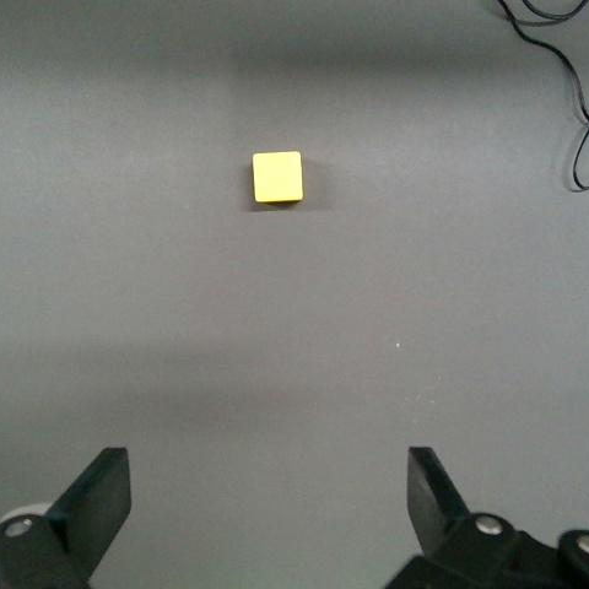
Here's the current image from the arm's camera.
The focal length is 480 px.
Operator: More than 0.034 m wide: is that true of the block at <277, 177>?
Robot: Yes.
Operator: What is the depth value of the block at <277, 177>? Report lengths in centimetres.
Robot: Roughly 50.2 cm.
